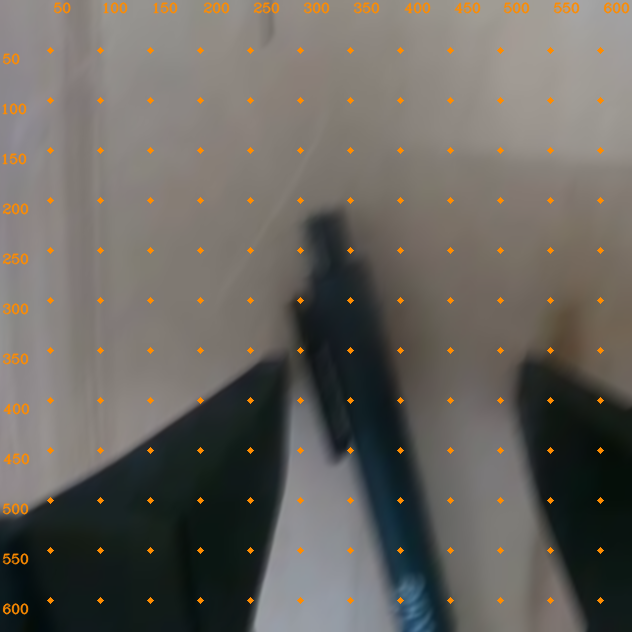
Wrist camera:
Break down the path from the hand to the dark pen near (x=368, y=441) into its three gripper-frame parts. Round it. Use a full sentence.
In the tool frame, the dark pen near (x=368, y=441) is offset from the fingertips by 1 cm left, 0 cm down and 1 cm back.

